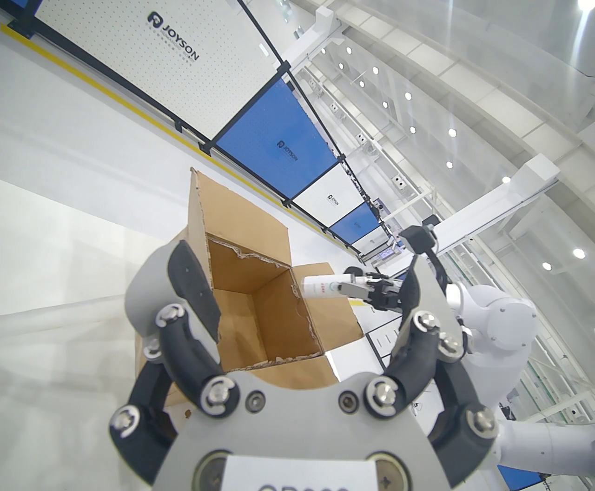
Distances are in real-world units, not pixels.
Q: How far do you reckon pixel [108, 335] is from pixel [354, 134]?
A: 6.9m
Q: Please compare pixel [185, 110] and the box near [251, 284] and say which is nearer to the camera.
A: the box near [251, 284]
Q: Which is closer to the camera if you compare pixel [116, 132] and pixel [258, 56]?
A: pixel [116, 132]
Q: Camera-to-pixel [108, 335] range?
A: 0.3m
Q: Between pixel [111, 114] and the box near [251, 284], how far is it?
A: 1.8m
Q: Estimate the distance that separates pixel [185, 110] and pixel [116, 132].
A: 0.7m
Q: Give me the direct distance from pixel [258, 56] to pixel [170, 204].
A: 1.5m
